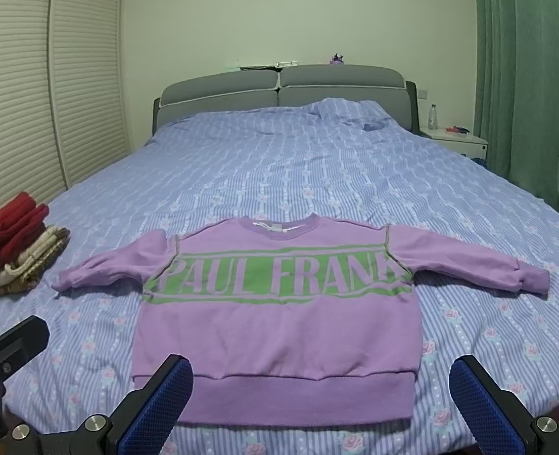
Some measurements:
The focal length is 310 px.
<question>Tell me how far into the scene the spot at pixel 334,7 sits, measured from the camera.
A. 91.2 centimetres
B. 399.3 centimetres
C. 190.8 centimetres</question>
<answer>C</answer>
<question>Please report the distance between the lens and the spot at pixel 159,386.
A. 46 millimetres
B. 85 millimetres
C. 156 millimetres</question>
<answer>B</answer>
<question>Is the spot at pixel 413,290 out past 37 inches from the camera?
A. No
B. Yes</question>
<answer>A</answer>
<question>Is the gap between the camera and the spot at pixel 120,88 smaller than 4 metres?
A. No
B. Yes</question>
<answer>B</answer>
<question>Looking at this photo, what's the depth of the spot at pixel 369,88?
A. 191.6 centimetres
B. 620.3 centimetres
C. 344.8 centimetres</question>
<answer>A</answer>
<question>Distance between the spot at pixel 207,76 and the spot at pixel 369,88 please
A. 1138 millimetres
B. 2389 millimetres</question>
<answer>A</answer>
